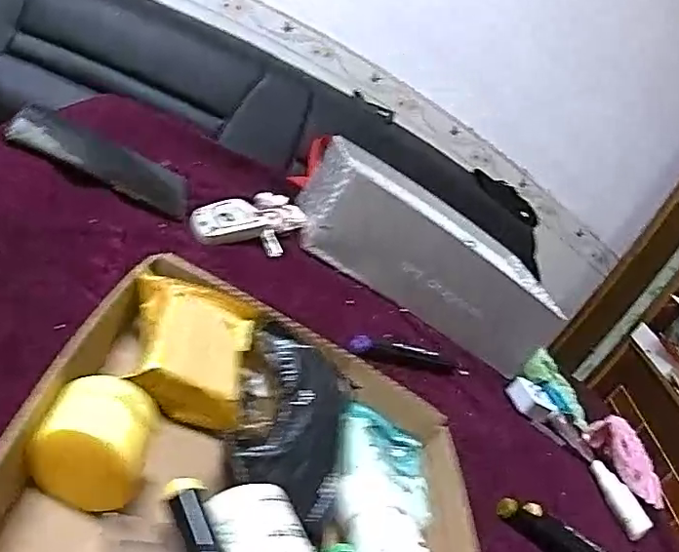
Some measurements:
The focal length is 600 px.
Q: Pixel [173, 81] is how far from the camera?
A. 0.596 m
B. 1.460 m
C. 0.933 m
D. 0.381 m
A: B
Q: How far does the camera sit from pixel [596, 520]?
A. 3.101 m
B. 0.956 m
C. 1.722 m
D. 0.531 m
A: D
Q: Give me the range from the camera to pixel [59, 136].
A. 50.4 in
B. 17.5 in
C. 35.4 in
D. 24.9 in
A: B
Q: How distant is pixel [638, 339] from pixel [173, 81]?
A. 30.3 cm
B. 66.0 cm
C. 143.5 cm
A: C
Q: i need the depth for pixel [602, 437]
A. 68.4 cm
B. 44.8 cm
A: A
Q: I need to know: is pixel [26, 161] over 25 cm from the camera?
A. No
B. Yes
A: B
